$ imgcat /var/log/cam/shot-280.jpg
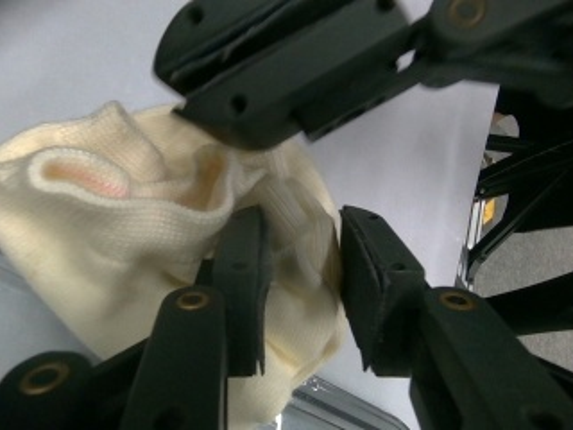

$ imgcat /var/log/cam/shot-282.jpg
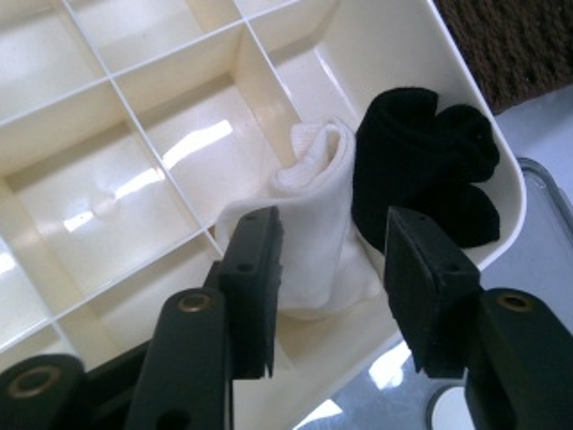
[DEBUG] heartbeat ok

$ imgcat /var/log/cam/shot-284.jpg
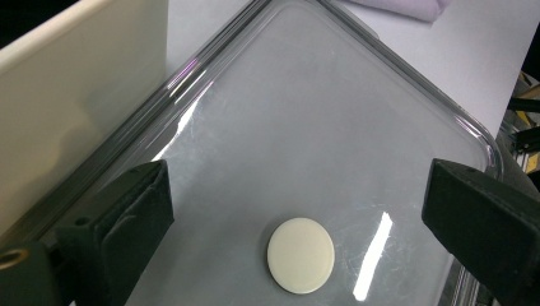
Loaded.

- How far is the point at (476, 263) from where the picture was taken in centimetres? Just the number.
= 7.1
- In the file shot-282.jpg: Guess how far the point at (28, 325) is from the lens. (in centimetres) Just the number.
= 16.7
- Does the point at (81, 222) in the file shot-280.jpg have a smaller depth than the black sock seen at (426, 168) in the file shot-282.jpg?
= Yes
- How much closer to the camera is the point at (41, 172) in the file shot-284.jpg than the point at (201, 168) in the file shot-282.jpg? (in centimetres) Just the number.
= 9.8
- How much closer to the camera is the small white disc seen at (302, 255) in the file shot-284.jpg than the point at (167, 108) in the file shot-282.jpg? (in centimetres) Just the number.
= 5.5
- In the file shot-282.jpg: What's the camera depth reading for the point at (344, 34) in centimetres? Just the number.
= 19.6
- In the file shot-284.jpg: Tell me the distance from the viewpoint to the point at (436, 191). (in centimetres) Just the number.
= 8.6
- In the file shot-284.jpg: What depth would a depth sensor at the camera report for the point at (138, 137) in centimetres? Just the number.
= 12.9
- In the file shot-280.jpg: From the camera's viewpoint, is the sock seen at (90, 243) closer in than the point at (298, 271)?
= Yes
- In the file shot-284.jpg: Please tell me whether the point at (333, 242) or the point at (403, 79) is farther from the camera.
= point at (403, 79)
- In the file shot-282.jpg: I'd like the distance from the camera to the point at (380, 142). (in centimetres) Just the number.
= 13.3
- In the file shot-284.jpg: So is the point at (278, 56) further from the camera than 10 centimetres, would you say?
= Yes
